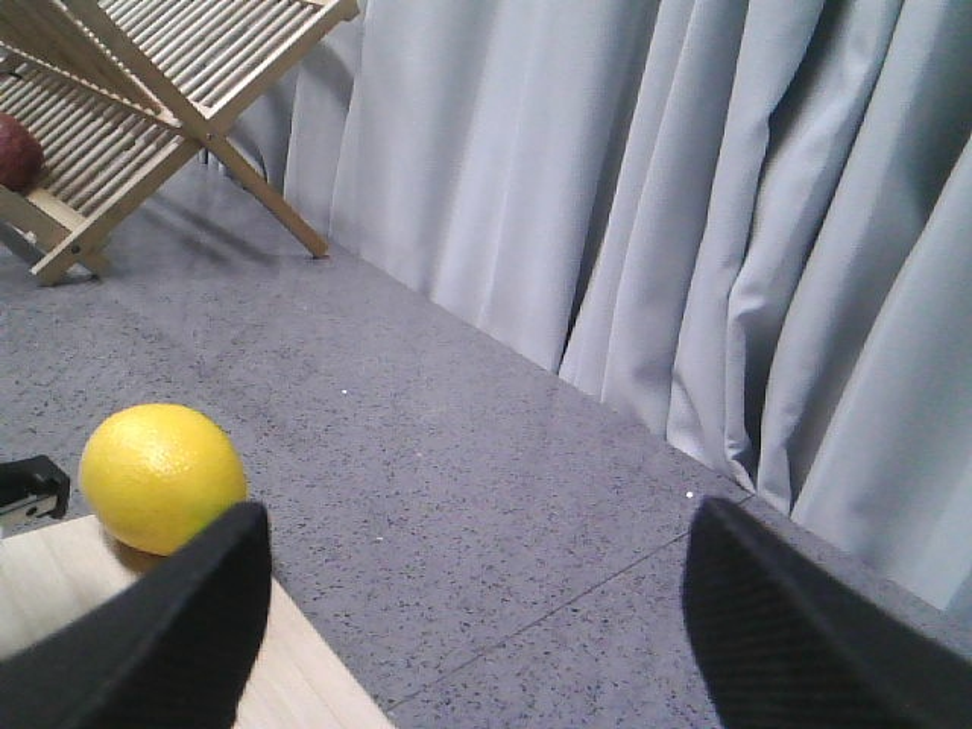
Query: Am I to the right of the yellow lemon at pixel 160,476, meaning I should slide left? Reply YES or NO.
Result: YES
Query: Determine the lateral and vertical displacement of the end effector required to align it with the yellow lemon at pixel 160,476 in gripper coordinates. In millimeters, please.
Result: 143 millimeters left; 96 millimeters down
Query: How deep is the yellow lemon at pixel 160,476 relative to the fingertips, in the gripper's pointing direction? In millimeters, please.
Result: 191 millimeters
